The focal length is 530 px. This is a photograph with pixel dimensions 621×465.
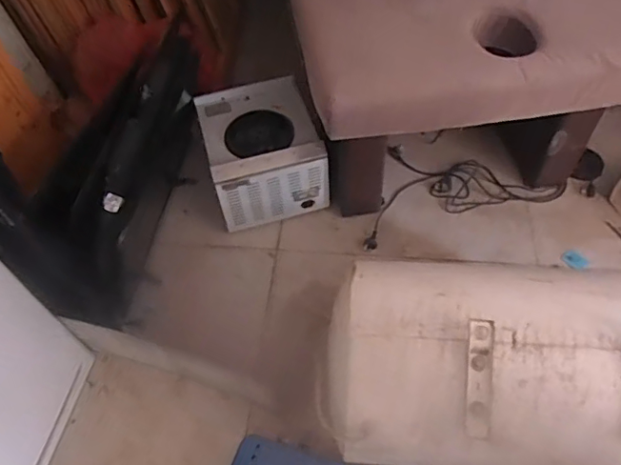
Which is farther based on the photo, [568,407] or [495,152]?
[495,152]

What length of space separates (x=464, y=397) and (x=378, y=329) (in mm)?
193

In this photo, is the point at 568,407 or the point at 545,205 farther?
the point at 545,205

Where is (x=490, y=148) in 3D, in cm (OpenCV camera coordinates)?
(59.1, -27.6, 173.6)

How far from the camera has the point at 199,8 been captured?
1855mm

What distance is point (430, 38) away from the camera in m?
1.090

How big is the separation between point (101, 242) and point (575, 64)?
1.129 m

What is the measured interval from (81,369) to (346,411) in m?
0.797

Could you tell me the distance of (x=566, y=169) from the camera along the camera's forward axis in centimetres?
158.5

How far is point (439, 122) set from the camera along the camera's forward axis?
1.134 metres

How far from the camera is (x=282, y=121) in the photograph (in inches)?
62.20

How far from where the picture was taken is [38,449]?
128.4cm

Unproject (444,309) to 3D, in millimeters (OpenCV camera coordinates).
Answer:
(254, 146, 1008)

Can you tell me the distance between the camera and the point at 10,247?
1.088 m

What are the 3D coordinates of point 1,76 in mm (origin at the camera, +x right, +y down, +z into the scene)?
(-837, -422, 1435)

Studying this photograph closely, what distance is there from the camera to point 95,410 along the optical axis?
4.342 ft

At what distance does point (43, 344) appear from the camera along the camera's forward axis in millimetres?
1358

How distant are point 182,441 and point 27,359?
0.443 metres

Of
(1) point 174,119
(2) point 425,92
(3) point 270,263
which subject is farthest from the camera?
(1) point 174,119

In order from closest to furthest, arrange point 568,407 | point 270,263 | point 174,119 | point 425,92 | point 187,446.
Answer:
point 568,407 < point 425,92 < point 187,446 < point 270,263 < point 174,119

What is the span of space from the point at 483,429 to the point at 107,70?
1.546 meters

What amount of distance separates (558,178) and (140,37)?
4.501ft

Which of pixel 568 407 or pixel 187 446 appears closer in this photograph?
pixel 568 407
